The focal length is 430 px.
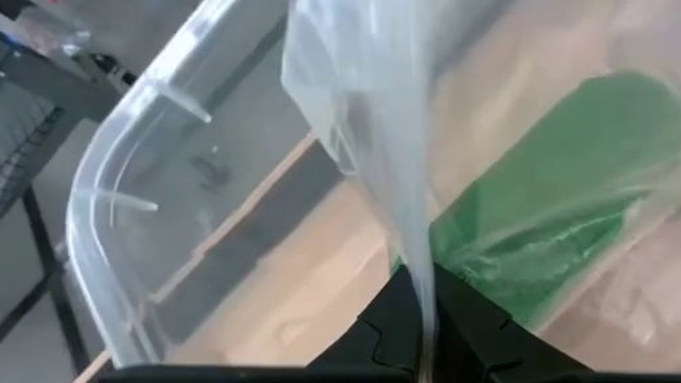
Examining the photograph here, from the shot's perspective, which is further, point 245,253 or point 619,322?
point 245,253

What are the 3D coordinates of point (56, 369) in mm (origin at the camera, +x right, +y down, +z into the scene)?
(-1024, 643, 1581)

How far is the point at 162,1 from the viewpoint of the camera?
2253mm

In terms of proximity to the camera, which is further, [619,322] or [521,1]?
[521,1]

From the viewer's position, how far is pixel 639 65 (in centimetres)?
20.4

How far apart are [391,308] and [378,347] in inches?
0.60

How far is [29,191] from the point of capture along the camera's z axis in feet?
6.649

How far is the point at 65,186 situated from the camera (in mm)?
1922

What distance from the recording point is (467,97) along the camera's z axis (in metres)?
0.243

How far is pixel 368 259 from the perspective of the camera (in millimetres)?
244

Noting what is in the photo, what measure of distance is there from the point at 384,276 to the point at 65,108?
3.726ft

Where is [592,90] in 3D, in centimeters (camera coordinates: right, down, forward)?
(12.8, -5.1, 21.1)

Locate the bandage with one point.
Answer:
(566,188)

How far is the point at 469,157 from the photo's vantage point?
23.2 centimetres

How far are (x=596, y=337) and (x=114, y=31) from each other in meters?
2.694

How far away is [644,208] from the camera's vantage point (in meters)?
0.184

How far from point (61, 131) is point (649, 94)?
130.8 cm

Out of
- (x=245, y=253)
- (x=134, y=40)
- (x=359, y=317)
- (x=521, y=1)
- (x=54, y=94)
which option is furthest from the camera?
(x=134, y=40)
